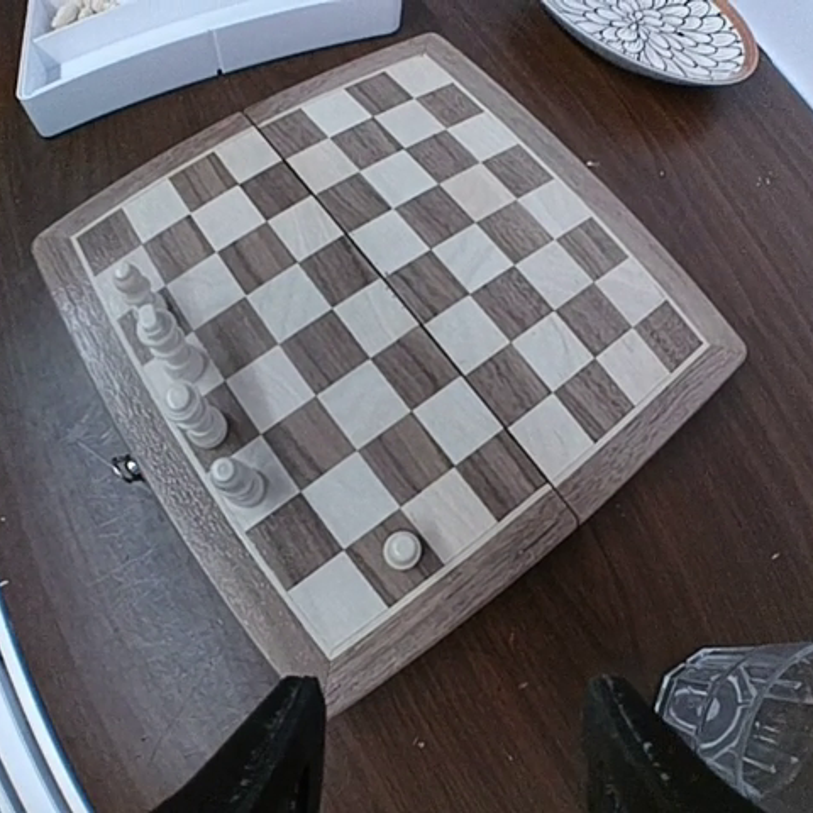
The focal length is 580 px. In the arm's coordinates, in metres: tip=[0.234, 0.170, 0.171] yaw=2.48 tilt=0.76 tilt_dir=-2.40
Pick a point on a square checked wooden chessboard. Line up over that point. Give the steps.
Square checked wooden chessboard: at (447, 337)
Spot straight below the gripper: (402, 645)
Offset right in the picture ≈ 0.020 m
Offset up in the picture ≈ 0.135 m
Picture right, in the arm's axes = (cos(yaw), sin(yaw)) = (cos(2.48), sin(2.48)) = (-0.789, 0.614)
Picture up, in the arm's axes = (-sin(yaw), cos(yaw)) = (-0.614, -0.789)
Move = offset right × picture right + offset up × picture up = 0.020 × (-0.789, 0.614) + 0.135 × (-0.614, -0.789) = (-0.099, -0.094) m
New position = tip + move = (0.234, 0.170) + (-0.099, -0.094) = (0.135, 0.076) m
Length of the move = √((-0.099)² + (-0.094)²) = 0.137 m
Lined up before moving (within 0.02 m)? 0.137 ≥ 0.02, so no
